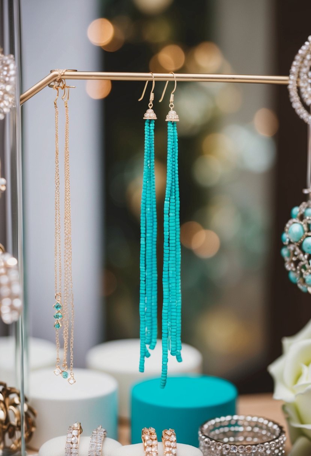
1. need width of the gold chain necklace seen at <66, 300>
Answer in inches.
0.3 in
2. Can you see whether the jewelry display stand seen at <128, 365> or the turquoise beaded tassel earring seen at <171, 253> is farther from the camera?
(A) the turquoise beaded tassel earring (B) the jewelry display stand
(B) the jewelry display stand
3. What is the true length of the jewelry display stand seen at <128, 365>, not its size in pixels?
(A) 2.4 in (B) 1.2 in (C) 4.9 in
(A) 2.4 in
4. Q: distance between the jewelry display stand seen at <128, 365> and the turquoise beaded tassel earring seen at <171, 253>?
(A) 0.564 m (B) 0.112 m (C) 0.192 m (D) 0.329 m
(B) 0.112 m
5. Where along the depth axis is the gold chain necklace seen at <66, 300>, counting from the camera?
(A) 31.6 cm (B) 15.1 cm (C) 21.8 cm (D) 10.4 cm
(A) 31.6 cm
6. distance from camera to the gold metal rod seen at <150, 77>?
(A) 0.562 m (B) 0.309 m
(B) 0.309 m
